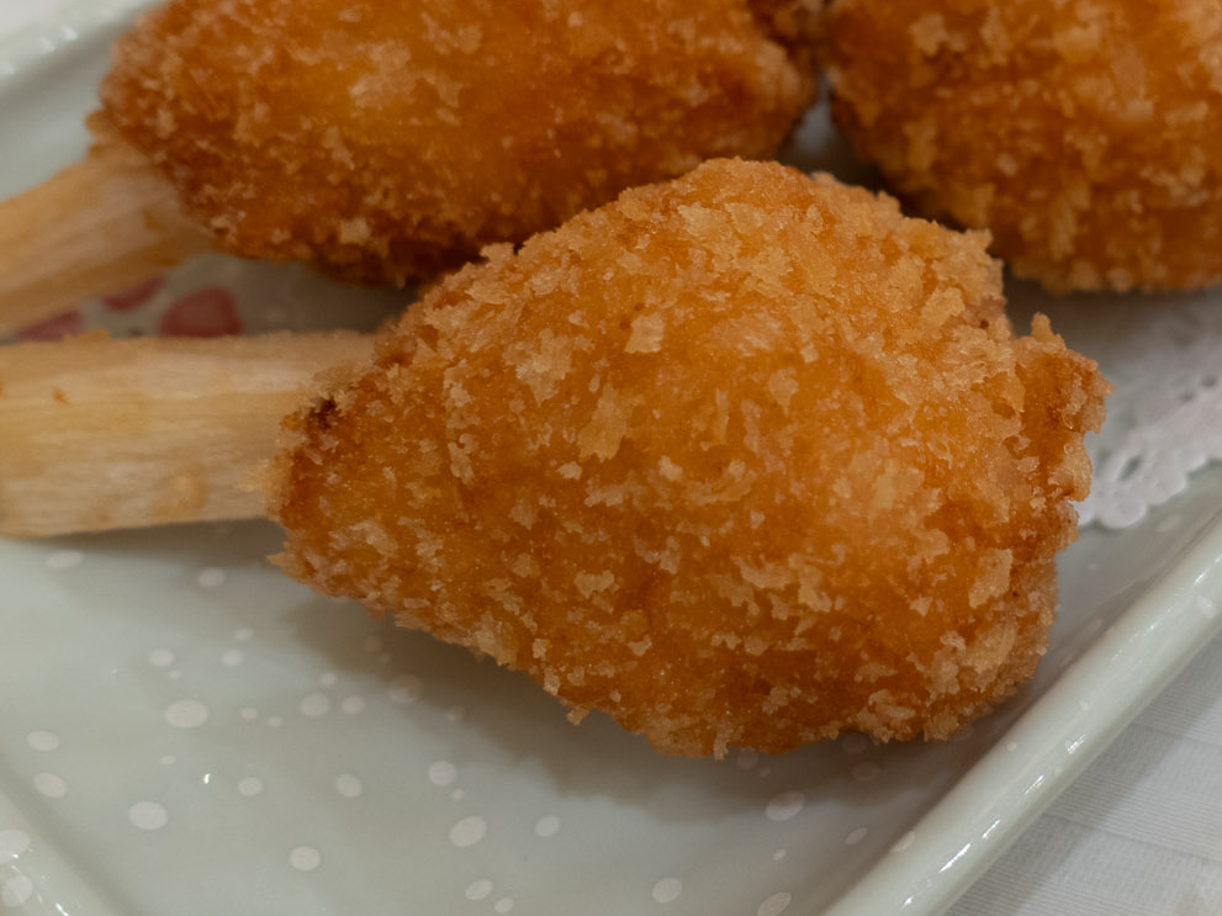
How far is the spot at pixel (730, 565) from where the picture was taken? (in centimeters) 11.8 cm
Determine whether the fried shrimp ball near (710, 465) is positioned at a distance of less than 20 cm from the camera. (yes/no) yes
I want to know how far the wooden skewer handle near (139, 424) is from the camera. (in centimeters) 13.4 cm
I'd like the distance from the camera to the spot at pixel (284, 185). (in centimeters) 14.1 cm
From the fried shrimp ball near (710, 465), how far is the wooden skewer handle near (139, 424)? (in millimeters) 46 mm
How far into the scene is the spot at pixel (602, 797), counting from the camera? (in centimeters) 12.6 cm
